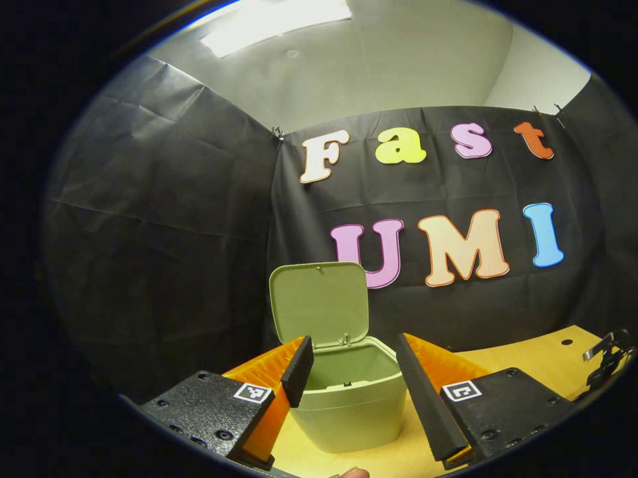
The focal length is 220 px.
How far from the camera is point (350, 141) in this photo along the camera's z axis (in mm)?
942

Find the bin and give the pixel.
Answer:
[345, 405]

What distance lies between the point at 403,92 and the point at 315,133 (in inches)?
40.90

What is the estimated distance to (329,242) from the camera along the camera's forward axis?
899 millimetres

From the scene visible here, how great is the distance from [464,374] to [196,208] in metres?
0.793

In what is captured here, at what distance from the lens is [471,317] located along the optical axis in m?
0.586

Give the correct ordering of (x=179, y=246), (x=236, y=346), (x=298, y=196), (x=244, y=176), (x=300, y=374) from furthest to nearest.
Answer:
(x=298, y=196), (x=244, y=176), (x=236, y=346), (x=179, y=246), (x=300, y=374)

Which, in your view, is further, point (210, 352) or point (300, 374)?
point (210, 352)

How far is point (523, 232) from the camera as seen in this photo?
0.504 metres

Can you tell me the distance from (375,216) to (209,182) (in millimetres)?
670

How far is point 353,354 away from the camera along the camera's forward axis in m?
0.382

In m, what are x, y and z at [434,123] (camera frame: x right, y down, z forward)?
(0.518, -0.641, 0.749)

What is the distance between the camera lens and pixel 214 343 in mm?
622

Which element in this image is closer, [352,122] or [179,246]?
[179,246]

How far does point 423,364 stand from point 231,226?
834 mm

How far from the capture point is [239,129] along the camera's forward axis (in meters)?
0.819

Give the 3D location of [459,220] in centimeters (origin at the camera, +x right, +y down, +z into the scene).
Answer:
(51.4, -8.0, 65.0)

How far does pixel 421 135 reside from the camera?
30.67 inches
